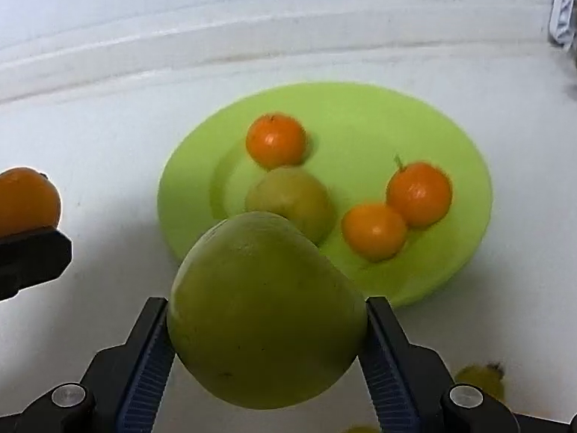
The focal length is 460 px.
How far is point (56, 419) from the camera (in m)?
0.07
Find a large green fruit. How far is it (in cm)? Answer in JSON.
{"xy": [265, 321], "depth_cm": 9.4}
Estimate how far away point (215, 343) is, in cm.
9.6
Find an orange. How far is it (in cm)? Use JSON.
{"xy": [20, 200], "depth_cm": 13.4}
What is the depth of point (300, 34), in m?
0.46
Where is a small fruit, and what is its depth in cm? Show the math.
Position in the image: (278, 139)
Edge pixels: (246, 145), (306, 135)
Size in the image = sqrt((306 - 246)^2 + (145 - 135)^2) = 61 px
True size: about 4.2 cm
Depth = focal length * true size / size in the image = 460 * 4.2 / 61 = 31.7 cm
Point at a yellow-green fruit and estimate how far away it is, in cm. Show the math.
Position in the image: (290, 193)
Edge pixels: (259, 181), (335, 218)
Size in the image = sqrt((335 - 259)^2 + (218 - 181)^2) = 85 px
True size: about 4.8 cm
Depth = focal length * true size / size in the image = 460 * 4.8 / 85 = 26.0 cm
